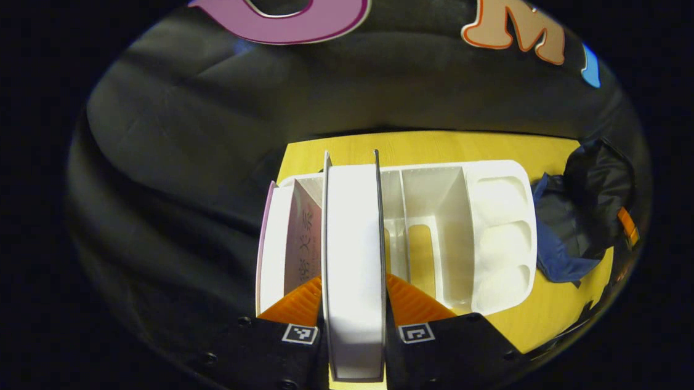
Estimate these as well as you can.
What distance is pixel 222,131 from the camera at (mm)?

about 412 mm

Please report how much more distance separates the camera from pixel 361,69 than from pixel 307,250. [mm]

about 102 mm

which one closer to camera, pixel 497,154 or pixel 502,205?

pixel 502,205

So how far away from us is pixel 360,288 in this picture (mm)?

about 105 mm

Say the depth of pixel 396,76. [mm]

about 307 mm

